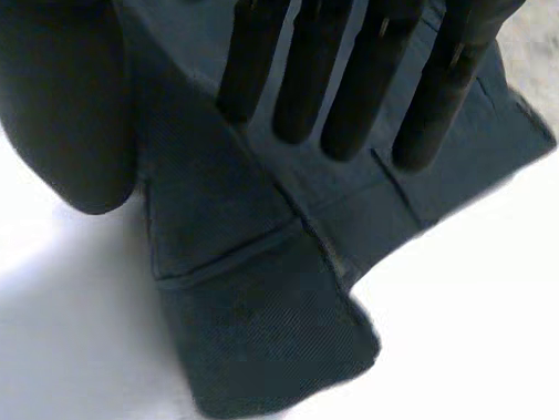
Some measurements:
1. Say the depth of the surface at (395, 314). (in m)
0.207 meters
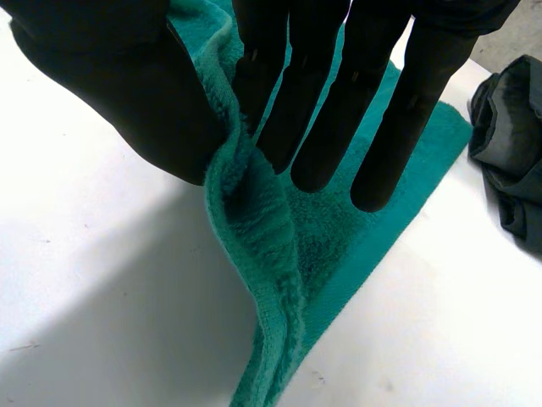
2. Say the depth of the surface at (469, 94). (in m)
0.444 meters
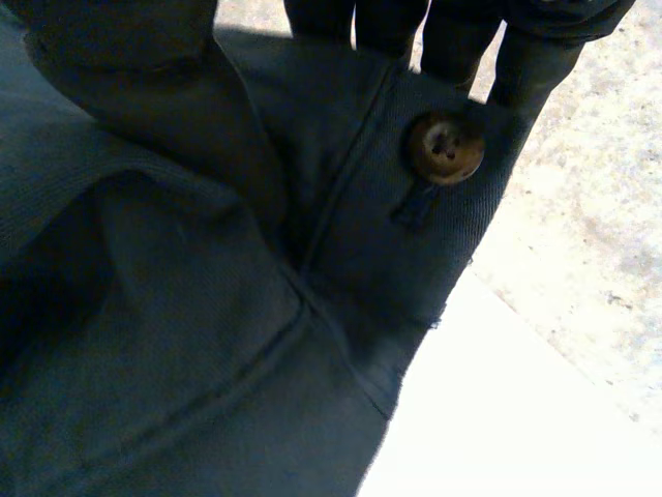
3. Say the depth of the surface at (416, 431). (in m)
0.293 meters
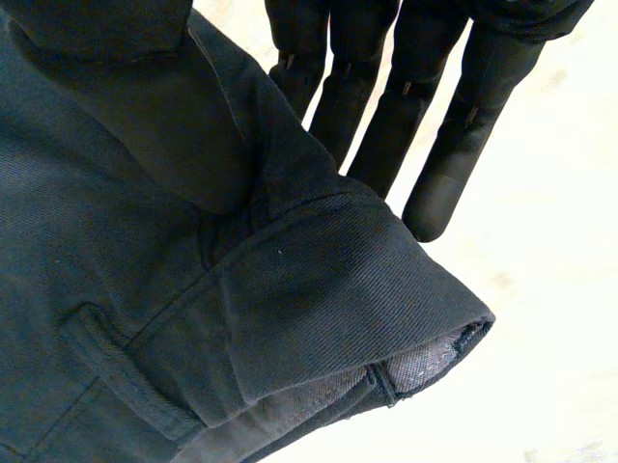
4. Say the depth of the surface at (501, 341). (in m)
0.619 meters
